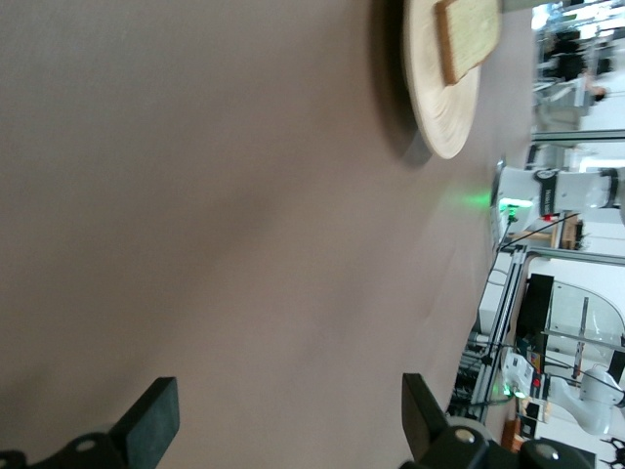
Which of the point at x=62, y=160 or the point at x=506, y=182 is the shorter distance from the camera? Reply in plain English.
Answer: Of the point at x=62, y=160 and the point at x=506, y=182, the one in front from the camera's view is the point at x=62, y=160.
